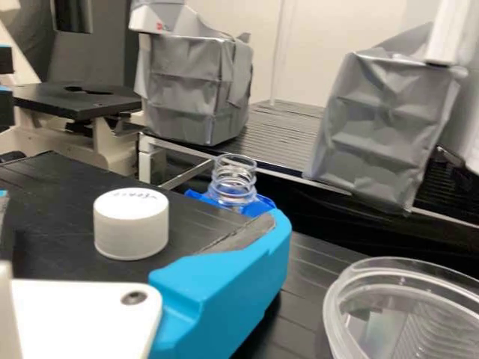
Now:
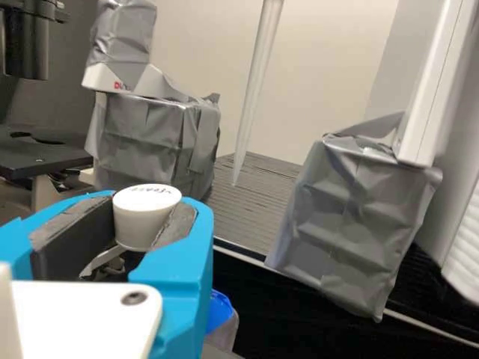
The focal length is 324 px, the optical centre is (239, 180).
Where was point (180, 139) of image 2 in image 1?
[220, 72]
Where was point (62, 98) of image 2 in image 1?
[93, 63]
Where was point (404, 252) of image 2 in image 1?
[431, 148]
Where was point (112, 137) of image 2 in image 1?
[158, 76]
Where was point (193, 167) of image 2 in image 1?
[232, 100]
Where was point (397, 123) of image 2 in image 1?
[425, 38]
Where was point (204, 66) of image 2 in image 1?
[227, 15]
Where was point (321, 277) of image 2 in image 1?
[354, 181]
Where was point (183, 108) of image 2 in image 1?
[221, 42]
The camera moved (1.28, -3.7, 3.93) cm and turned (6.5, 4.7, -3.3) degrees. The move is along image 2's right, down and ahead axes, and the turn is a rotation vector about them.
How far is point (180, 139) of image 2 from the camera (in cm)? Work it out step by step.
Same point in image 1: (220, 72)
Lens distortion: small
Without the rotation = (220, 72) rotated by (-6.5, -4.7, 3.3) degrees = (199, 109)
Shift in y = 109 - 139 = -30 px
Pixels from centre = 109 - 180 = -71 px
Depth = (focal length * move down - pixels from centre * move ahead) / shift = (324 * (-3.7) - (-71) * 3.93) / (-30) = (-1198.8 - (-279.03)) / (-30) = -919.77 / (-30) = 30.7 cm
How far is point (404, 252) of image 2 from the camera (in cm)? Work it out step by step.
Same point in image 1: (431, 148)
Lens distortion: small
Without the rotation = (431, 148) rotated by (-6.5, -4.7, 3.3) degrees = (397, 195)
Shift in y = 195 - 252 = -57 px
Pixels from centre = 195 - 180 = 15 px
Depth = (focal length * move down - pixels from centre * move ahead) / shift = (324 * (-3.7) - 15 * 3.93) / (-57) = (-1198.8 - 58.95) / (-57) = -1257.75 / (-57) = 22.1 cm
